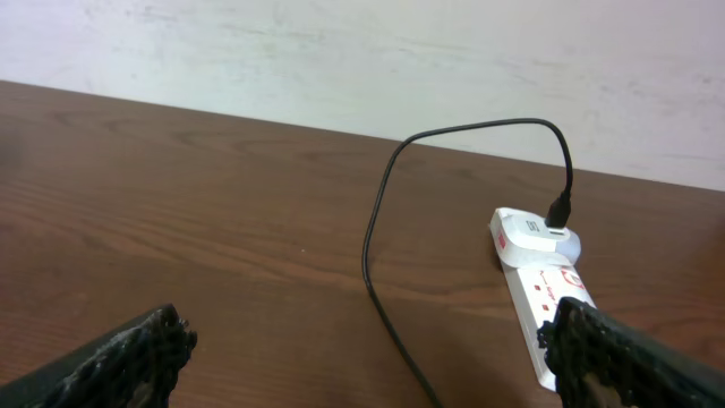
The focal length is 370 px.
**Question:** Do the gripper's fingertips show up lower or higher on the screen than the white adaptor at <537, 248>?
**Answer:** In the camera image, the gripper's fingertips appear lower than the white adaptor at <537, 248>.

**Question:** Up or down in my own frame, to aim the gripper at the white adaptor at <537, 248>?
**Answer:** The gripper should go down.

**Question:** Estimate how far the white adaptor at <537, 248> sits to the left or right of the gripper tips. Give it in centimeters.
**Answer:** Around 16.2 cm to the right.

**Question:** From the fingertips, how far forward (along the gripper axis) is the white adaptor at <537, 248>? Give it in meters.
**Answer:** 0.217 m or so.

